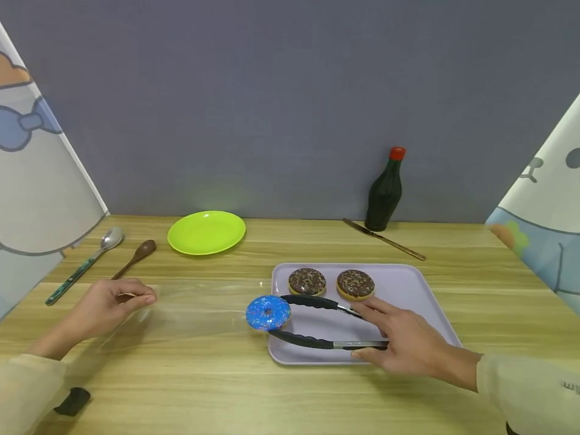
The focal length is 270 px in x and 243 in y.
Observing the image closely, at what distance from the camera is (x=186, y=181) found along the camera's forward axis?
84.7 centimetres

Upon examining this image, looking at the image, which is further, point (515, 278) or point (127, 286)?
point (515, 278)

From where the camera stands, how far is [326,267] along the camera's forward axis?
56.2 centimetres

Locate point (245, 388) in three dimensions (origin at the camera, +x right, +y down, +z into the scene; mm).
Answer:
(-61, 260, 374)

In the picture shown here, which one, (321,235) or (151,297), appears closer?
(151,297)

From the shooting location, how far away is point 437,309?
47.7cm

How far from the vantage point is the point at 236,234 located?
62.3 centimetres

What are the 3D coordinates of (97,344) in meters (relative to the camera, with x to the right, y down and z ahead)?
(-0.292, 0.213, 0.419)

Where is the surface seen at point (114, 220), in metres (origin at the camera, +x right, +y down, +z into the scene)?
(-0.444, 0.008, 0.697)

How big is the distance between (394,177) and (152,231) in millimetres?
585

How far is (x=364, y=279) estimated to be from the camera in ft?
1.660

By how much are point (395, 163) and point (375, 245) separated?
20.9 centimetres

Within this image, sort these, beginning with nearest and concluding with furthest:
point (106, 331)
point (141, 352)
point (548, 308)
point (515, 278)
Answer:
point (106, 331) → point (141, 352) → point (548, 308) → point (515, 278)

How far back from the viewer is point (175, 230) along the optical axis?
615 millimetres

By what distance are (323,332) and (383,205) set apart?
354mm

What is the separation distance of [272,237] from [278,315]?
26.3 cm

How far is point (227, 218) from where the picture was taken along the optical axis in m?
0.630

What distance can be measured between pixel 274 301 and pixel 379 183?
0.382 m

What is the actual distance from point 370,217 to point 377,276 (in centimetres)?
18.7

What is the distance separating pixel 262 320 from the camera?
15.79 inches

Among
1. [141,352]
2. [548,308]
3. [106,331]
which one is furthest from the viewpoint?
[548,308]

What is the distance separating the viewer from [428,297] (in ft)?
1.633

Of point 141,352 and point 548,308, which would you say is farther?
point 548,308
